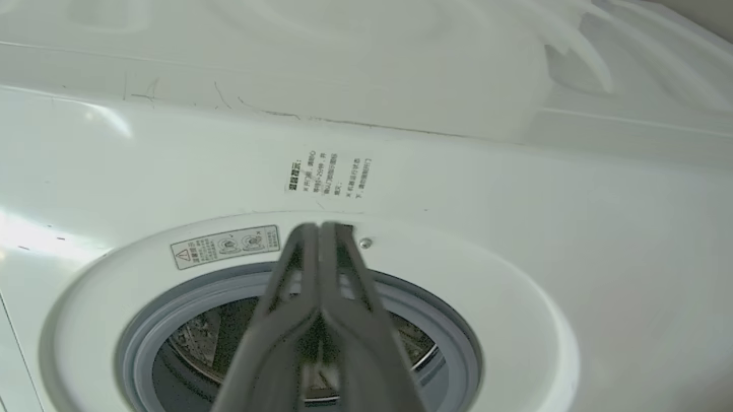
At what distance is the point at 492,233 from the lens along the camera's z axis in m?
0.345

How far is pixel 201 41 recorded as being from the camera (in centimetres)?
34.2

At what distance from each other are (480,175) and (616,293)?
16.6 centimetres

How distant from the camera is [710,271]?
389mm

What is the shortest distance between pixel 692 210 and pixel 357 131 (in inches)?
9.15

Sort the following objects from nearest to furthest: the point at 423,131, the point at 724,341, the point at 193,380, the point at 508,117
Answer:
the point at 423,131 < the point at 508,117 < the point at 724,341 < the point at 193,380

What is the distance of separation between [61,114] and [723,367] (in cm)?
56.8

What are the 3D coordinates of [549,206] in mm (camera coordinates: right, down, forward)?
(116, 0, 336)

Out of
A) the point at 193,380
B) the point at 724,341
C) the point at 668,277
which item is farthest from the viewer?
the point at 193,380

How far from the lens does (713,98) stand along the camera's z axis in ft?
1.481

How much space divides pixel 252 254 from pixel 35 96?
175 mm

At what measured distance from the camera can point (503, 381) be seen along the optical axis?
497mm

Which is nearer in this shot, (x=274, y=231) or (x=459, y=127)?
(x=459, y=127)

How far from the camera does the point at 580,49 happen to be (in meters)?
0.502

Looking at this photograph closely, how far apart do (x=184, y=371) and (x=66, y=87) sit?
0.394 meters

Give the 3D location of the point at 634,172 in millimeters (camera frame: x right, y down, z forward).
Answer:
(164, -21, 326)

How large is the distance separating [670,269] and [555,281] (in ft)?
0.273

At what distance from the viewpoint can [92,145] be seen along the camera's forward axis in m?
0.279

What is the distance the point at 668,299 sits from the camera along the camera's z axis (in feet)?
1.331

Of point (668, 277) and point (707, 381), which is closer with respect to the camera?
point (668, 277)

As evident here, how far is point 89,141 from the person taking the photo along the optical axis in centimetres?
27.7

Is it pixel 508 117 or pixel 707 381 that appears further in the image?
pixel 707 381

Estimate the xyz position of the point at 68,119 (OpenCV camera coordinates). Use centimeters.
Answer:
(-16.9, -5.0, 26.7)
